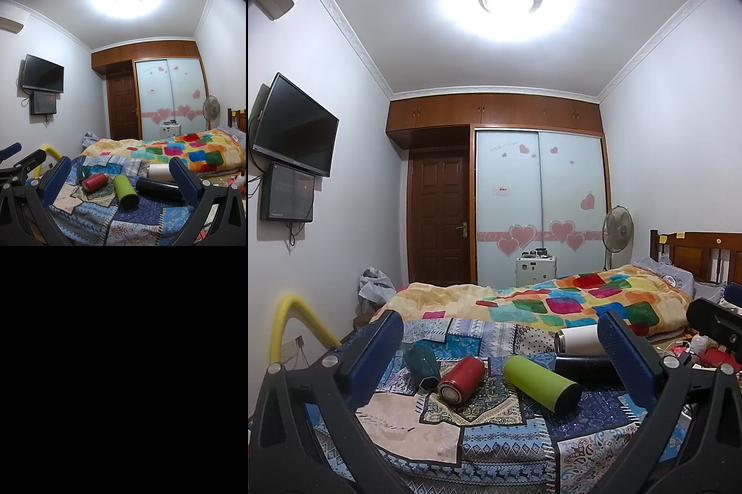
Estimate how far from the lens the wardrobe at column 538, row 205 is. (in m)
2.410 m.
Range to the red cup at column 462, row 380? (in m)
0.371 m.
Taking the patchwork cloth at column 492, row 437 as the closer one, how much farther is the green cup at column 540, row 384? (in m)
0.082 m.
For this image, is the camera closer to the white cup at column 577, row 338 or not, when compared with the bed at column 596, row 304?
Yep.
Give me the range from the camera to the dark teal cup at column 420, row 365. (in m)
0.416 m.
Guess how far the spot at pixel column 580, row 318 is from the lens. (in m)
0.887 m.
